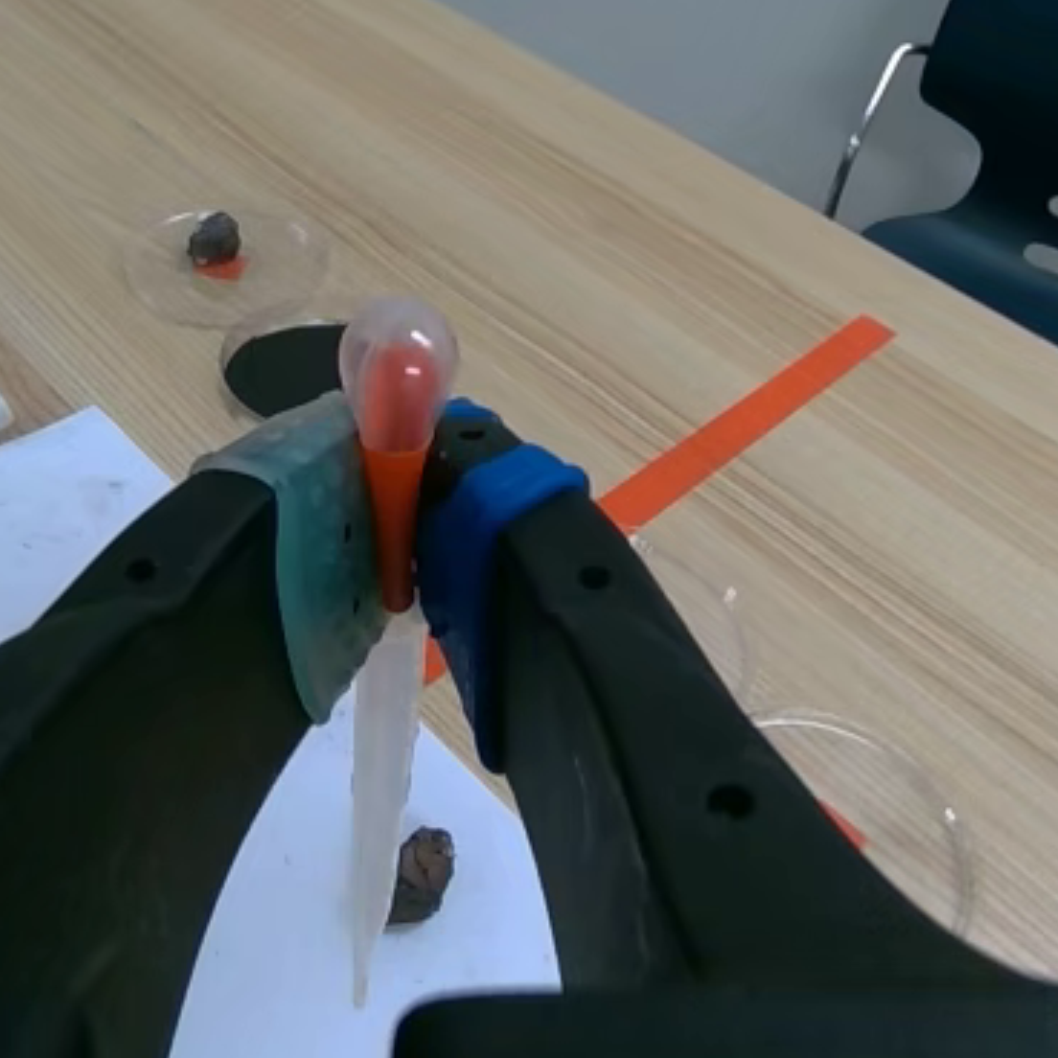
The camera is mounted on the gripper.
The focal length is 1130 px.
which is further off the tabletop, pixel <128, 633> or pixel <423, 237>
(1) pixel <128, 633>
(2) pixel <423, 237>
(1) pixel <128, 633>
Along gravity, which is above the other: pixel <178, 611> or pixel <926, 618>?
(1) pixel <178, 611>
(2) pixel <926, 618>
(1) pixel <178, 611>
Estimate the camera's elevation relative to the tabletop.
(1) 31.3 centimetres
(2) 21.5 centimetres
(1) 31.3 centimetres
